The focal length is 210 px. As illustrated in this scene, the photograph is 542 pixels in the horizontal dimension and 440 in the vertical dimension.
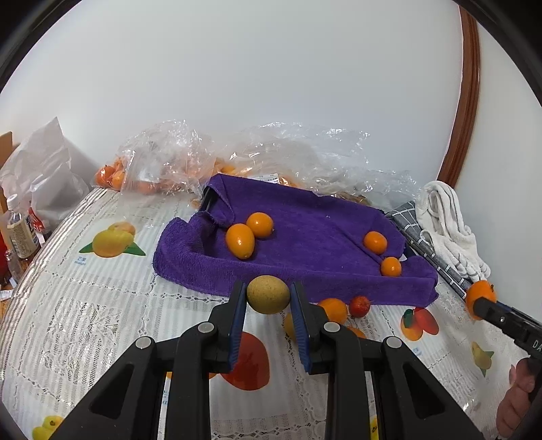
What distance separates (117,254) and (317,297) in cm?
21.9

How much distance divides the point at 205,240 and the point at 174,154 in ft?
0.586

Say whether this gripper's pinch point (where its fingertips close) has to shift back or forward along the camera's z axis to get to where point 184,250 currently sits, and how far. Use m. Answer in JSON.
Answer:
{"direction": "forward", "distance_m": 0.036}

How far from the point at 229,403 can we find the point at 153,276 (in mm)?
135

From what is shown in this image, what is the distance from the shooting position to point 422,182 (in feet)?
1.800

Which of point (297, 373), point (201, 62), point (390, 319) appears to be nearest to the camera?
point (297, 373)

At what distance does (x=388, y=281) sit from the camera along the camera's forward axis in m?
0.205

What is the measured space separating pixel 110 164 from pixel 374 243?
0.478m

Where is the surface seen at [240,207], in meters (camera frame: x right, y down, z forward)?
(-0.043, -0.042, 0.319)

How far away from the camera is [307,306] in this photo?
0.305ft

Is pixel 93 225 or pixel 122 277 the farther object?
pixel 93 225

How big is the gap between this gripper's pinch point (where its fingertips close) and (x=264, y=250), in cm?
11.7

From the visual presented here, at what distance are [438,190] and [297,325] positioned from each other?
48.7cm

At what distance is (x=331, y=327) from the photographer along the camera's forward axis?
0.248 ft

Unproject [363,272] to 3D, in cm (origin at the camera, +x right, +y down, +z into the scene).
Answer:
(13.1, 5.1, 26.0)

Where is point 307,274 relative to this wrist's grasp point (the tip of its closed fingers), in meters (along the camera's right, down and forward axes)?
(0.036, 0.001, 0.053)

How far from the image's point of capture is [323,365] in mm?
65

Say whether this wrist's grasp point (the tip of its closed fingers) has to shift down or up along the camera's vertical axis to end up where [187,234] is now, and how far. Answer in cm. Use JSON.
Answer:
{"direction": "up", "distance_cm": 3.5}

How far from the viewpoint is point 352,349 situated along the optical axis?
62 millimetres

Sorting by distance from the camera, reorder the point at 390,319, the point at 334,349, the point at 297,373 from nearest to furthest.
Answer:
1. the point at 334,349
2. the point at 297,373
3. the point at 390,319

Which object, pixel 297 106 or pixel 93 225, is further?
pixel 297 106

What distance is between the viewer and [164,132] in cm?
29.0

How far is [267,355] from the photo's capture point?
0.147 m

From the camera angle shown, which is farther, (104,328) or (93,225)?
(93,225)

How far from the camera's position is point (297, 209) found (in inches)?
14.13

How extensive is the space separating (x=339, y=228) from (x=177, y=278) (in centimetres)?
26.3

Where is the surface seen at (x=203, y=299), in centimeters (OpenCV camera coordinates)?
(-5.9, 5.9, 17.8)
